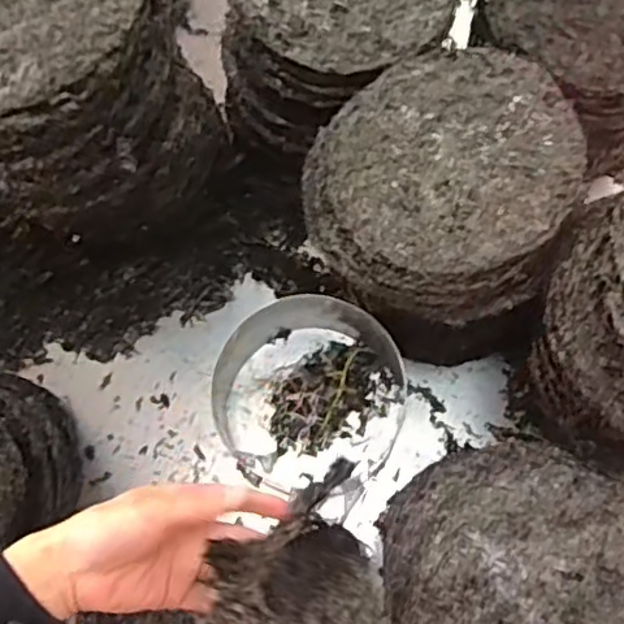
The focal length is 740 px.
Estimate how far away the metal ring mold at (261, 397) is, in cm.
71.7
